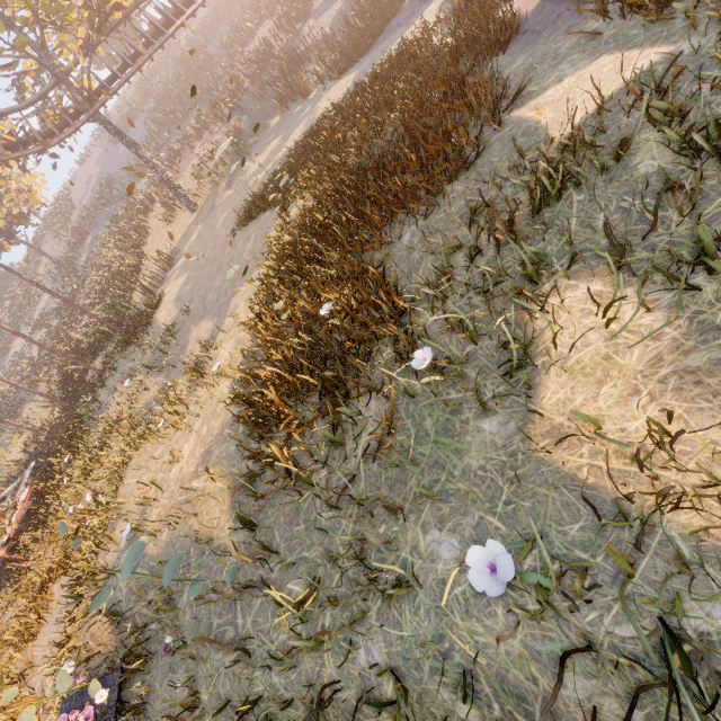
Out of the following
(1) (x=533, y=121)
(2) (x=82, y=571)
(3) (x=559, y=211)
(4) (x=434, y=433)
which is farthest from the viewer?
(2) (x=82, y=571)

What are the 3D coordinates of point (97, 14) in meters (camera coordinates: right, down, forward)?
(-12.20, -16.07, 16.72)

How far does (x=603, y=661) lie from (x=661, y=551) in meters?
0.58

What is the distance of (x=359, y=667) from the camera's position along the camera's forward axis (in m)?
2.40

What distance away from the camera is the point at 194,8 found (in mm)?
20156

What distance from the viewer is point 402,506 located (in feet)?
9.14

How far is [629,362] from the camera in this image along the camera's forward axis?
2.28m

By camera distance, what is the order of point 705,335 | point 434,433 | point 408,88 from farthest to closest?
1. point 408,88
2. point 434,433
3. point 705,335

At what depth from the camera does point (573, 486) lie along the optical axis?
83.3 inches

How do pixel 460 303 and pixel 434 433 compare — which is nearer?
pixel 434 433

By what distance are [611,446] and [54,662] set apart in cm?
885

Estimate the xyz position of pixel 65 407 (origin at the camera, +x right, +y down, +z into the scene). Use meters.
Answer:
(-16.92, 2.68, 20.70)

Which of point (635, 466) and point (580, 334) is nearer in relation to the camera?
point (635, 466)

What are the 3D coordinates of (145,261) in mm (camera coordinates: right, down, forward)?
(-15320, -7037, 25734)

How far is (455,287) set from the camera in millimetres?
3713

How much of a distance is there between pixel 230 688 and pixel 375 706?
1.37m

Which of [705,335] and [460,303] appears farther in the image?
[460,303]

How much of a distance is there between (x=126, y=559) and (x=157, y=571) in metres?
2.93

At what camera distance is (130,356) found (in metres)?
14.1

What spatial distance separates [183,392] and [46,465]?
9302 millimetres

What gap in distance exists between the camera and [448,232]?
432 cm

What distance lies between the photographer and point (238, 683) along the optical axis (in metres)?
2.88

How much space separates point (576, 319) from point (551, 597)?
5.99 ft
